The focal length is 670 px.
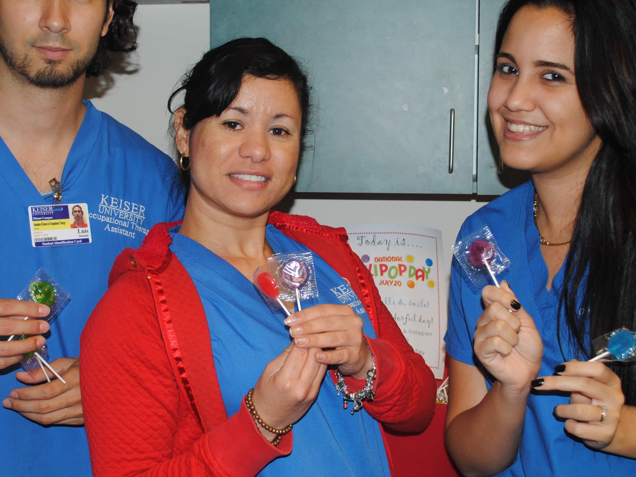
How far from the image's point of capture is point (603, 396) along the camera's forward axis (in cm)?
109

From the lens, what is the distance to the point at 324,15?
5.90 feet

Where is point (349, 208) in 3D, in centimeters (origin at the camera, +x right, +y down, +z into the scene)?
(11, -11, 235)

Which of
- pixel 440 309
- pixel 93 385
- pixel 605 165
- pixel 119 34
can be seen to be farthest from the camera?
pixel 440 309

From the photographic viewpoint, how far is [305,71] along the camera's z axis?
1.82m

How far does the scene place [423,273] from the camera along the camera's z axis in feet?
7.41

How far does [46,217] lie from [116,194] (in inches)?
6.3

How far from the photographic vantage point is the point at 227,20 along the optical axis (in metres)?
1.80

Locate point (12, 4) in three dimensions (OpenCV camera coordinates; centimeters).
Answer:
(-61, -47, 129)

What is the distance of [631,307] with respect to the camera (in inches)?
46.6

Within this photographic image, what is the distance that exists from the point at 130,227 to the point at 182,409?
48 cm

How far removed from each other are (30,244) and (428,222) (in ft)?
4.62

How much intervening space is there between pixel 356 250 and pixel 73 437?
120 cm

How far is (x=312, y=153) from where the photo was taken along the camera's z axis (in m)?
1.85

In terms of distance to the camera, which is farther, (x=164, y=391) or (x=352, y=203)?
(x=352, y=203)

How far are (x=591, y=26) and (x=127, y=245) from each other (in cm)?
98

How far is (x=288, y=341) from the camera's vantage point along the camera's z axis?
3.78ft

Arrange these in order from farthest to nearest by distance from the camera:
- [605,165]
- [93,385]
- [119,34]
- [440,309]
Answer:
1. [440,309]
2. [119,34]
3. [605,165]
4. [93,385]

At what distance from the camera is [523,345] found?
109 cm

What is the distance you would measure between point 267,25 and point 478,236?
2.95 ft

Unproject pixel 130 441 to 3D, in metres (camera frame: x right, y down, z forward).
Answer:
(-0.29, 0.31, 1.01)

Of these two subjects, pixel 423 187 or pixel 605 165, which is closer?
pixel 605 165

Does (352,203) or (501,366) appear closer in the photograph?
(501,366)
